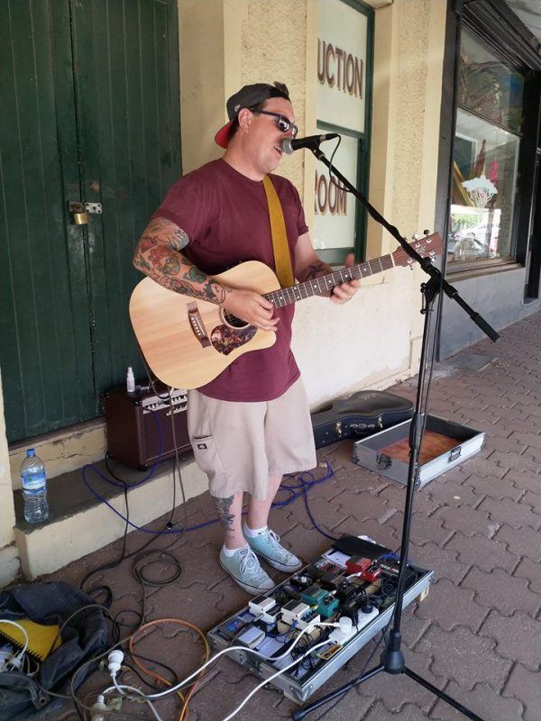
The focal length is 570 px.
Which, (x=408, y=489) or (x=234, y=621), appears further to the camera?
(x=234, y=621)

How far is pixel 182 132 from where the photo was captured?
3.28 meters

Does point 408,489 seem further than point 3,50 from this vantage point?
No

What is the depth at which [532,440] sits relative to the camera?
411 cm

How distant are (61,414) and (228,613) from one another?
137 centimetres

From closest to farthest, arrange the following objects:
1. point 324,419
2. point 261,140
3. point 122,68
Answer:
1. point 261,140
2. point 122,68
3. point 324,419

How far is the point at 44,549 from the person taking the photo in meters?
2.46

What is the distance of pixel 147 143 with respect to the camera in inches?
124

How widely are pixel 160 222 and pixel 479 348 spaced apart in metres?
5.66

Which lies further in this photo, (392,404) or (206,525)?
(392,404)

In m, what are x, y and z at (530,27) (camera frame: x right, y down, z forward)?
(3.32, -4.26, 7.30)

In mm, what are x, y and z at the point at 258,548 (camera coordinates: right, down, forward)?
(-55, 847, 2576)

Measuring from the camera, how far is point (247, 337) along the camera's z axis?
219 centimetres

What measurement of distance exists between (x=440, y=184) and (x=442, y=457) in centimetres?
319

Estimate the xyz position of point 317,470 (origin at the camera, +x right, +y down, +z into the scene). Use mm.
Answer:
(295, 687, 3559)

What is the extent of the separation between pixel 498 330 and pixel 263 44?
560cm

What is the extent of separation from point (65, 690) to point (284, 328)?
148cm

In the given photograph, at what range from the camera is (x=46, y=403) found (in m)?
2.92

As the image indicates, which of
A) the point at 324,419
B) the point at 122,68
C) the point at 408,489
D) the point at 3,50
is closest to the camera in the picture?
the point at 408,489

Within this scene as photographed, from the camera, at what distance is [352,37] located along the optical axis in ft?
14.7

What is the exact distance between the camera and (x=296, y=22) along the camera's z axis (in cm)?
354

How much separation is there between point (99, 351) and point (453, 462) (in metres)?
2.23

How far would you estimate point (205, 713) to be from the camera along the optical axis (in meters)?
1.82
